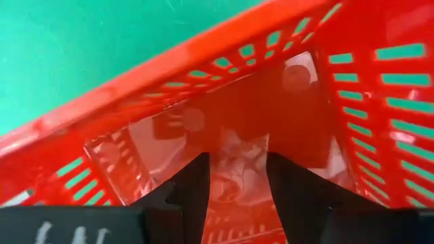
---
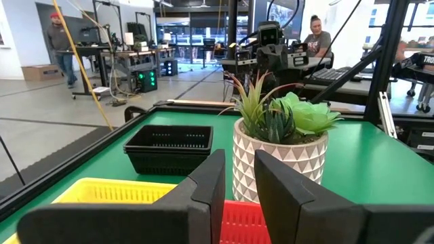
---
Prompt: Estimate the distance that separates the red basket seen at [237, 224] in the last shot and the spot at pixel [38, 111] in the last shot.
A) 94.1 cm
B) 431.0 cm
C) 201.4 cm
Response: B

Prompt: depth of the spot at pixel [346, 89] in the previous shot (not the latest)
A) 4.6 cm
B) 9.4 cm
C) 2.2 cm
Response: B

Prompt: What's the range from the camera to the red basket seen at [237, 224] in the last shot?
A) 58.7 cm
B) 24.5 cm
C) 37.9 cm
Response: B

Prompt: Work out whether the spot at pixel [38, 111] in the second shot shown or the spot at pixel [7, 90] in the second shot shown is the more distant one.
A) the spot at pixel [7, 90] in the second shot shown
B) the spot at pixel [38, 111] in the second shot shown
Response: A

